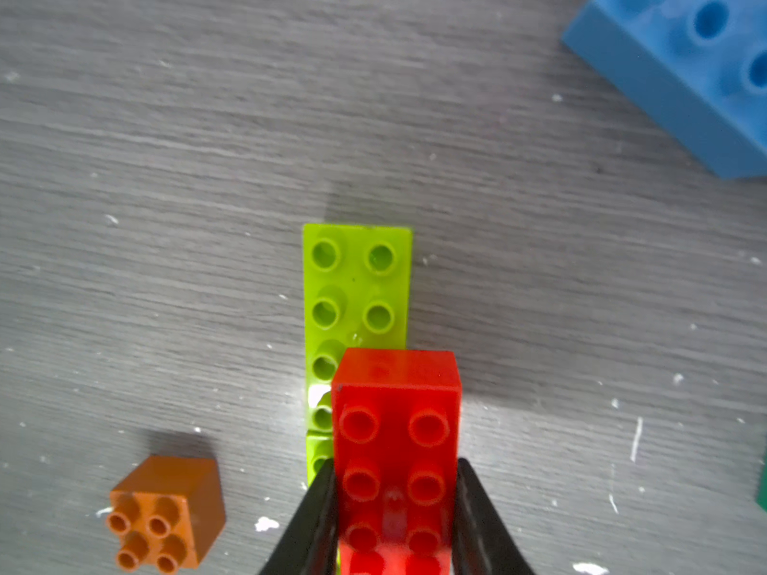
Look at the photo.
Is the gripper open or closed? Partly open, around a brick
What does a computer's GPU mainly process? Graphics and images
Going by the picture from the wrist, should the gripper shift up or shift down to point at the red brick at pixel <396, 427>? up
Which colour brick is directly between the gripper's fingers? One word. Red
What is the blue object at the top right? It is a blue toy building brick with round studs.
